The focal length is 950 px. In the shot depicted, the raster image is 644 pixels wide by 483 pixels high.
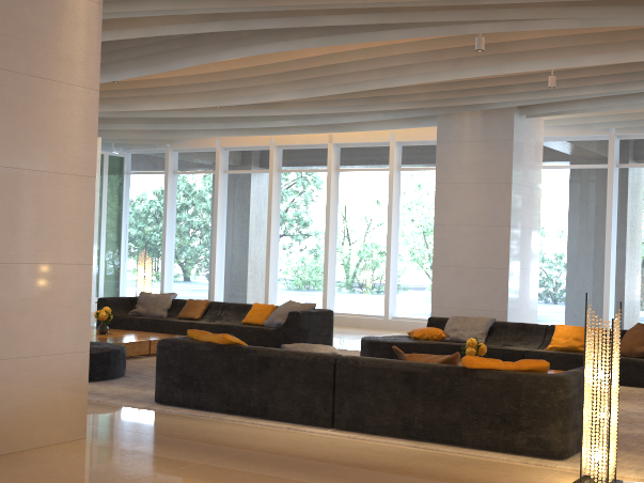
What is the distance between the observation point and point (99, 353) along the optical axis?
972cm

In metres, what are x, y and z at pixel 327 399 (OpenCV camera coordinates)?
(0.04, 1.23, 7.42)

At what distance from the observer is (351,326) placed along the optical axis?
58.7 feet

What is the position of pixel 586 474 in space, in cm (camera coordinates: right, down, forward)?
(167, 148, 588)

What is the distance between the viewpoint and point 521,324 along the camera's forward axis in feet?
38.8

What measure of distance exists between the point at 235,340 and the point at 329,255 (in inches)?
404

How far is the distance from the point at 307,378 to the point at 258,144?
12137mm

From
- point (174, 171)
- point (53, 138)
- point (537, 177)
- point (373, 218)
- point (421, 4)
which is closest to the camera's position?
point (53, 138)

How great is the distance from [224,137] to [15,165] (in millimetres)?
13426

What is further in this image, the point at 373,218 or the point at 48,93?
the point at 373,218

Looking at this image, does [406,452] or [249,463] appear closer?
[249,463]

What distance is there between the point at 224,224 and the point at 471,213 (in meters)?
7.31

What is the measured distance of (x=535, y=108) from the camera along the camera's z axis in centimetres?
1350

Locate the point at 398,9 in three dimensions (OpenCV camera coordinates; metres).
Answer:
(0.70, -2.10, 8.54)

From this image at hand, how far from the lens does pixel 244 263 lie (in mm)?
19619

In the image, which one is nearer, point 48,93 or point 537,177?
point 48,93

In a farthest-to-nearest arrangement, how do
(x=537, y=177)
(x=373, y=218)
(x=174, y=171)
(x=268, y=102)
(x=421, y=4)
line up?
(x=174, y=171), (x=373, y=218), (x=537, y=177), (x=268, y=102), (x=421, y=4)

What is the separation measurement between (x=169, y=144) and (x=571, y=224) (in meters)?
9.02

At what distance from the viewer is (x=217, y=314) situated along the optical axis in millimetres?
14382

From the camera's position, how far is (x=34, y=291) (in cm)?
653

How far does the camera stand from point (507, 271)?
44.7 ft

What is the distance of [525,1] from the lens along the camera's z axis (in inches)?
302

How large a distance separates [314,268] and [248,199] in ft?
7.12
